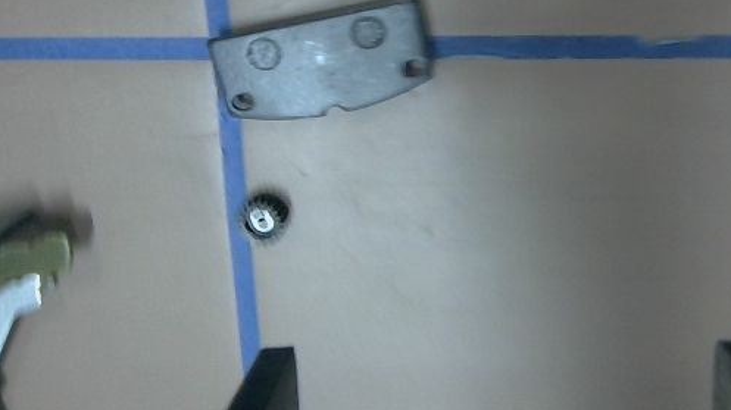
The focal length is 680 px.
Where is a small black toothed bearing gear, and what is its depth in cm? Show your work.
Location: (265, 213)
Edge pixels: (254, 239), (276, 195)
Size in the image = √((276 − 254)² + (239 − 195)²) = 49 px
Actual size ≈ 2.2 cm
Distance = focal length × actual size ÷ size in the image = 680 × 2.2 ÷ 49 = 30.5 cm
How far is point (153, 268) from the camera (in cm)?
32.7
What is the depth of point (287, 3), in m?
0.285
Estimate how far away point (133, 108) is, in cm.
30.2
